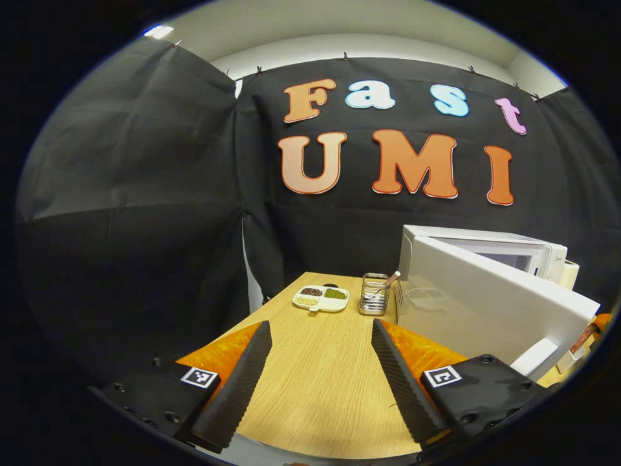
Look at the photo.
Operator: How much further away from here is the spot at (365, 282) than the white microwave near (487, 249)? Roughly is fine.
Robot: Approximately 0.26 meters
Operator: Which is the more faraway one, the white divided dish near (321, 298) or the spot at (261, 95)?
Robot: The spot at (261, 95)
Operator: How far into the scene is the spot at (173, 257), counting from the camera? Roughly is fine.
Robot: Approximately 0.63 meters
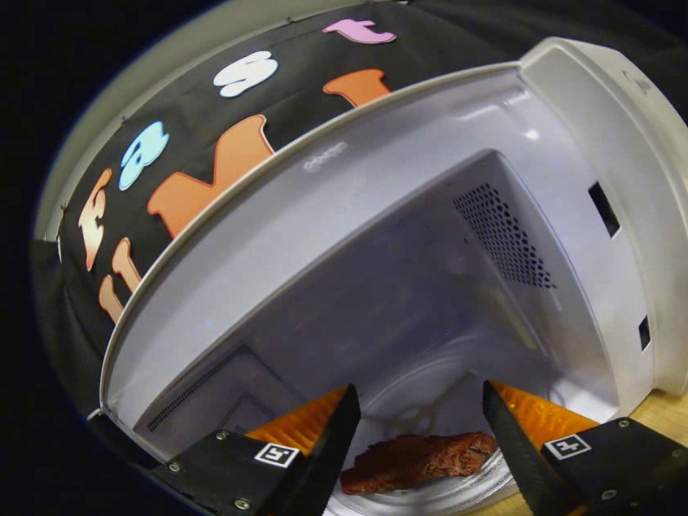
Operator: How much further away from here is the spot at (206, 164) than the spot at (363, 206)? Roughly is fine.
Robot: Approximately 0.48 meters
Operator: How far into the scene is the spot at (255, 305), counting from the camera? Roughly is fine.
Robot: Approximately 0.07 meters
